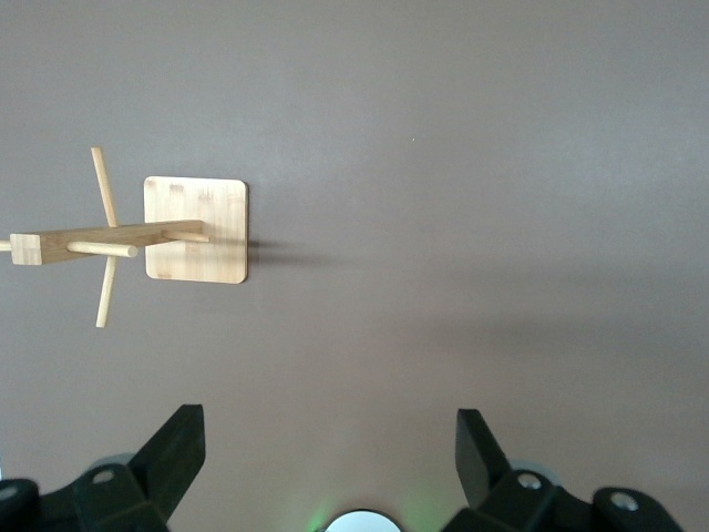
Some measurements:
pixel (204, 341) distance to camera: 0.702 meters
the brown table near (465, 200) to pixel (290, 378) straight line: 0.398 meters
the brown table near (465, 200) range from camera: 0.651 meters
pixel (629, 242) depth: 0.649 meters
